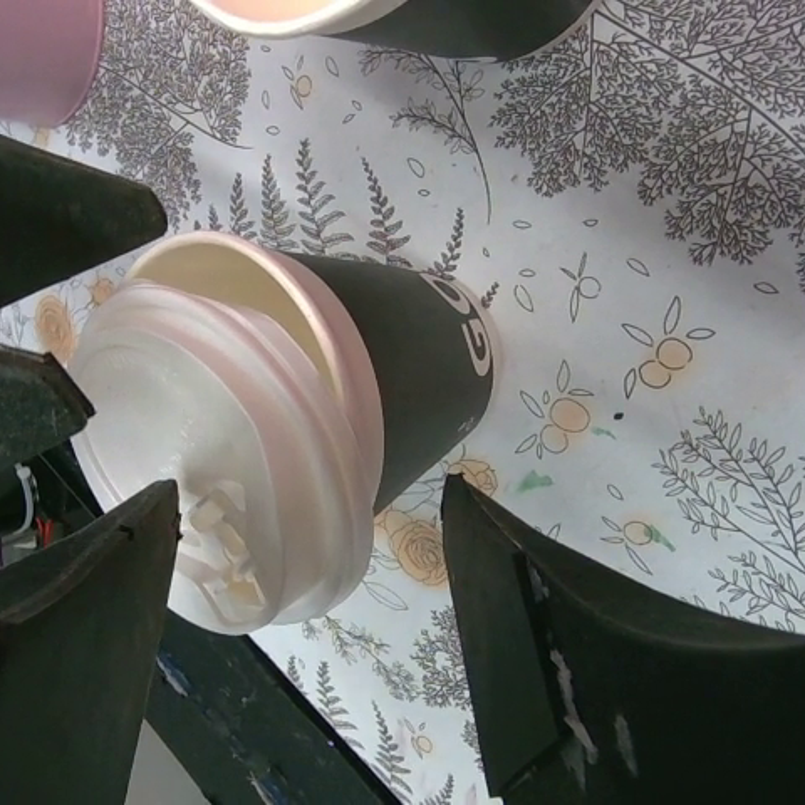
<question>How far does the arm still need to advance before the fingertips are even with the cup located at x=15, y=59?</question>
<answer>Around 22.5 centimetres.</answer>
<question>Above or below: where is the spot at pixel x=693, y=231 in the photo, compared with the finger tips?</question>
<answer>Above.</answer>
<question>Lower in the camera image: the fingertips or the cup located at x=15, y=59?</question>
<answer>The fingertips.</answer>
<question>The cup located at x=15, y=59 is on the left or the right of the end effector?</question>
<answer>Left.</answer>
